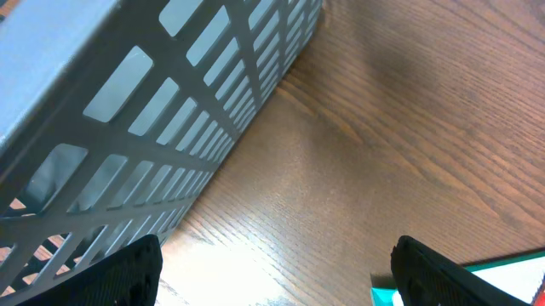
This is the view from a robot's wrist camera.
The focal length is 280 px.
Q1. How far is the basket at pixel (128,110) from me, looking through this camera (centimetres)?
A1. 10.2 centimeters

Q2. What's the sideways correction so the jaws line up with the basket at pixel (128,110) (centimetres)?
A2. 5.3 centimeters to the left

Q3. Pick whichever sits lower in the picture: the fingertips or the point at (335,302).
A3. the point at (335,302)

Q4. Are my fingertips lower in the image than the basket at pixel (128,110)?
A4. yes

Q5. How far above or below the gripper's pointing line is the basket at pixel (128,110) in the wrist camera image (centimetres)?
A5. 4.2 centimeters up

